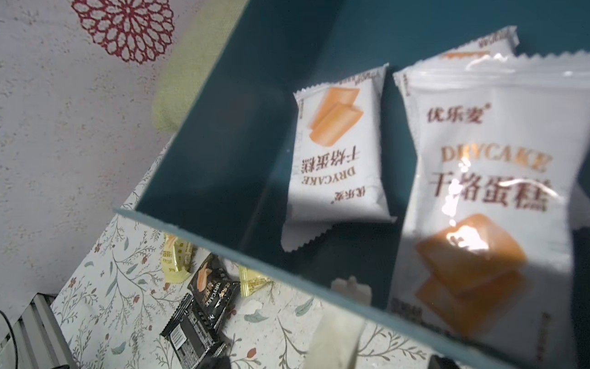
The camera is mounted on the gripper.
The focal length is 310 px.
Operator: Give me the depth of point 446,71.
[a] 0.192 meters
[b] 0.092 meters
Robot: [b] 0.092 meters
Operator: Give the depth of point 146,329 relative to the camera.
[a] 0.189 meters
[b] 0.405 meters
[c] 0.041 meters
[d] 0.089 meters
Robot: [b] 0.405 meters
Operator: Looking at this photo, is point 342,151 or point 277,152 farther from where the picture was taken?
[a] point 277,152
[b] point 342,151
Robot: [a] point 277,152
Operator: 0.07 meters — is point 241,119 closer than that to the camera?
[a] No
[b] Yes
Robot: [a] No
